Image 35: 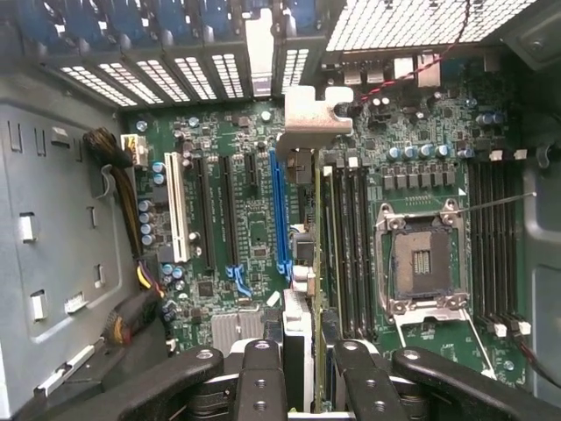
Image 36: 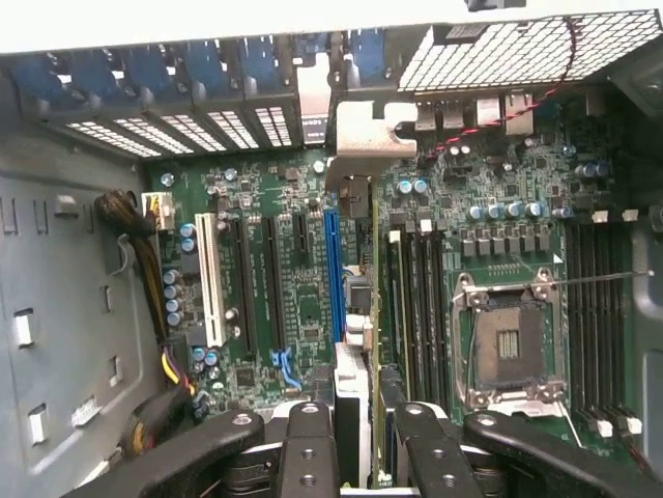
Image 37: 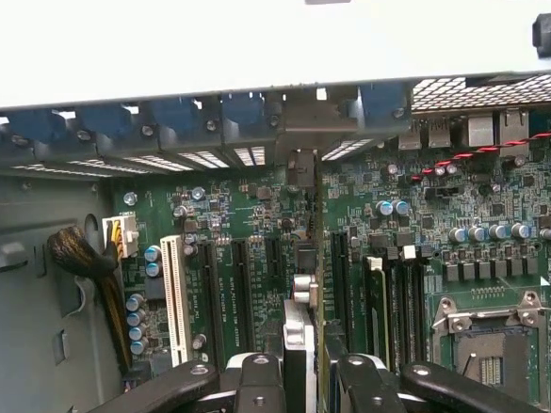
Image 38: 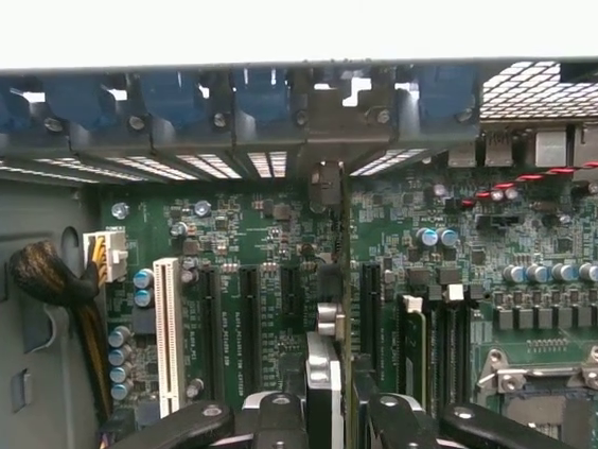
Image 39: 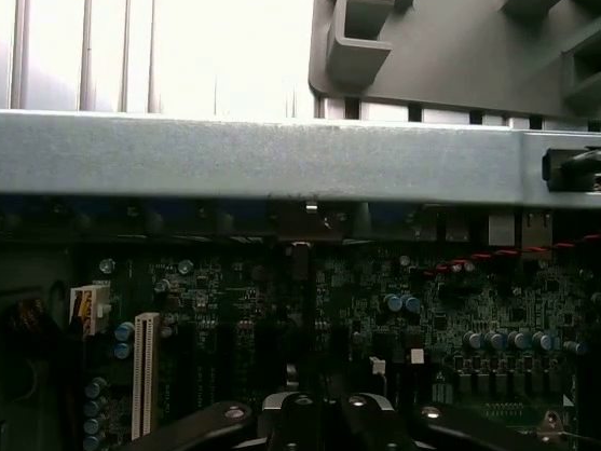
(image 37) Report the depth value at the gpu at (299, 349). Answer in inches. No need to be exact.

approx. 5 inches

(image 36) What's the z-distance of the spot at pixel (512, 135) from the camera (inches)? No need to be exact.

approx. 10 inches

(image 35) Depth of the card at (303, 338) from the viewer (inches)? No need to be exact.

approx. 5 inches

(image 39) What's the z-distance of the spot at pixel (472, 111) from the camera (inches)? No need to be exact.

approx. 11 inches

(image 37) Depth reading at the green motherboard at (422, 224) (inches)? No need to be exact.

approx. 9 inches

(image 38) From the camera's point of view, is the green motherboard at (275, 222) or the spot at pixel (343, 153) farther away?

the green motherboard at (275, 222)

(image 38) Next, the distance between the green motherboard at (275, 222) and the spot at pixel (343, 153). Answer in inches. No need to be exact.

approx. 4 inches

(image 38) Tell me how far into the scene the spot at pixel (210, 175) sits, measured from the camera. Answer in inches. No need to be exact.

approx. 7 inches

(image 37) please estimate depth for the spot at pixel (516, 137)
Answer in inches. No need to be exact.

approx. 8 inches

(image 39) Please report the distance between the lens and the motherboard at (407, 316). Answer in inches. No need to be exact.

approx. 9 inches

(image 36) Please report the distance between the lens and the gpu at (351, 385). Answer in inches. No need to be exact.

approx. 5 inches

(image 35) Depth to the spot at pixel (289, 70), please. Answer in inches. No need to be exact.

approx. 8 inches

